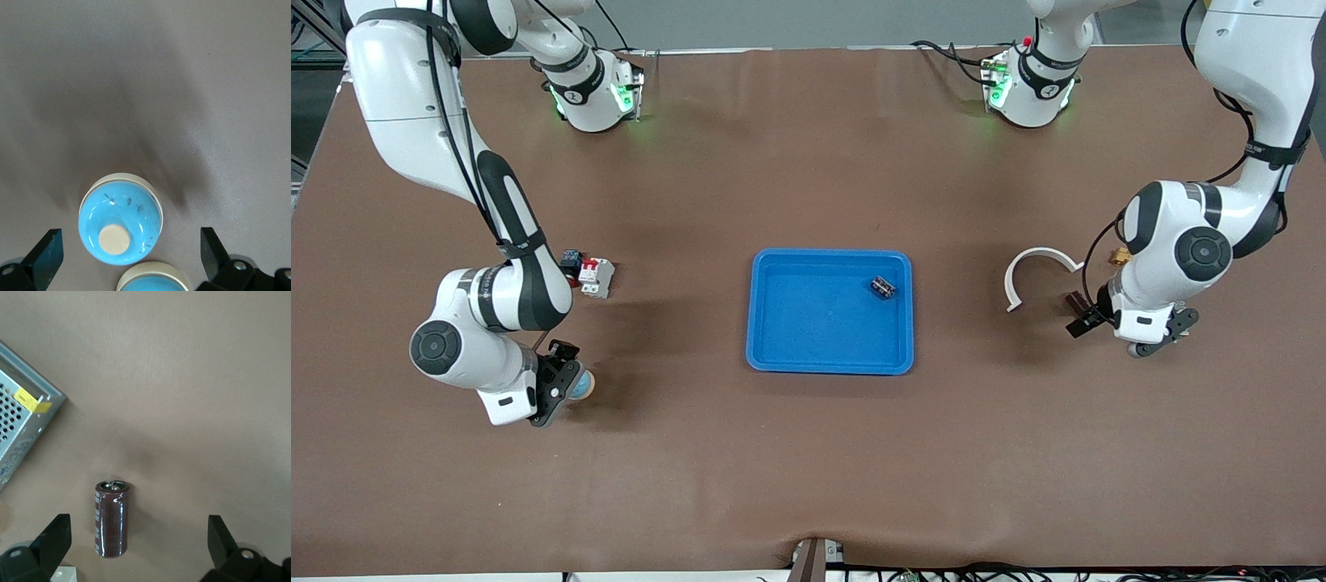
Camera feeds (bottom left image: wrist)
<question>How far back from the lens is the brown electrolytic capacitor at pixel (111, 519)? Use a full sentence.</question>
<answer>Seen from the camera, the brown electrolytic capacitor at pixel (111, 519) lies at a depth of 198 millimeters.</answer>
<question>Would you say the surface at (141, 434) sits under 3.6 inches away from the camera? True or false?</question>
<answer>false</answer>
